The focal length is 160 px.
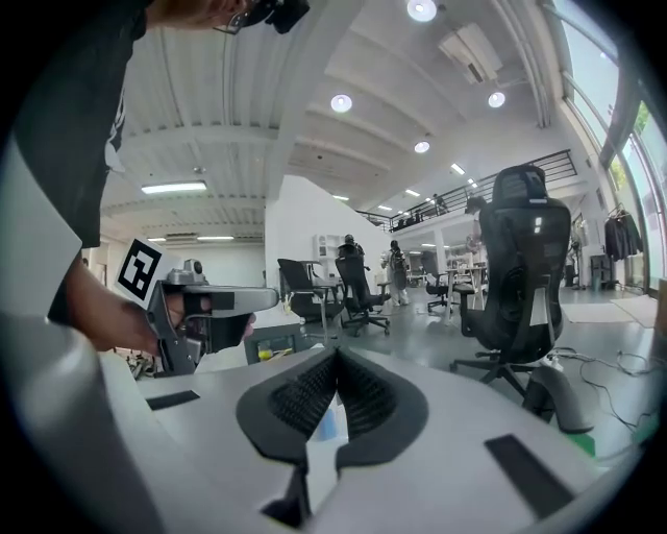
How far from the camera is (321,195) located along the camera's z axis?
13.914 feet

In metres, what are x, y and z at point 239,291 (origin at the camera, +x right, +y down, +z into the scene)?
(-0.106, 0.024, 0.157)

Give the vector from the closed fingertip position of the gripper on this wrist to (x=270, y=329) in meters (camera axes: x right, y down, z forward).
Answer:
(-0.473, 0.385, 0.968)

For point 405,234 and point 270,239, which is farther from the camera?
point 405,234

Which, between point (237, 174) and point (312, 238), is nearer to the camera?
point (237, 174)

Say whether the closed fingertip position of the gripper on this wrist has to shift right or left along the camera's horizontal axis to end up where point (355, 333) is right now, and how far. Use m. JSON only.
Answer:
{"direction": "right", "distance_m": 0.271}

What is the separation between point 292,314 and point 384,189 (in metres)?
7.962

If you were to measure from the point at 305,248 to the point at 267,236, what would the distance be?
45.62 inches

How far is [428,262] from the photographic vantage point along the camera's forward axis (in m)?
2.891

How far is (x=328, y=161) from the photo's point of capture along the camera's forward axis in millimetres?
5998

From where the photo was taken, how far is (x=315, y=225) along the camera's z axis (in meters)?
4.126

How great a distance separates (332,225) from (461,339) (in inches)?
152.59

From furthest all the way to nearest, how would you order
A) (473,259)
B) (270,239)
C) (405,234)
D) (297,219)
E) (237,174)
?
(405,234) > (297,219) > (270,239) > (237,174) > (473,259)

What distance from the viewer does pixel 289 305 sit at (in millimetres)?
1356

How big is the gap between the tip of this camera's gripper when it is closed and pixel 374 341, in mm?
1934

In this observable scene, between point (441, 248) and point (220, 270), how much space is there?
7.834m

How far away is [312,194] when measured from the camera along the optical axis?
4.102m

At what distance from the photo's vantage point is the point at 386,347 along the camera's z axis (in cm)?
159.4

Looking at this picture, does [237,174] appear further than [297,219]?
No

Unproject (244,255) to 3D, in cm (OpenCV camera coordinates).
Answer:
(-306.4, -48.5, 486.8)

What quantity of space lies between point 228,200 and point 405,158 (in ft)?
24.301

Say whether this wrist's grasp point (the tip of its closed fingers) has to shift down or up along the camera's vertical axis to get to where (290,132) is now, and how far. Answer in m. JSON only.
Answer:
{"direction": "up", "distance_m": 1.641}

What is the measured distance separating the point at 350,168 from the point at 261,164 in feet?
18.412

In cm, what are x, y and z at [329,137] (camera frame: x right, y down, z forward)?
(-22.5, -497.7, 493.7)

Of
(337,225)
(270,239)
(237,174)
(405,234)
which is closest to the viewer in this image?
(237,174)

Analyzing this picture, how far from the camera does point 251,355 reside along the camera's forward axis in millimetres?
985

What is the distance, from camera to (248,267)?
4.917 metres
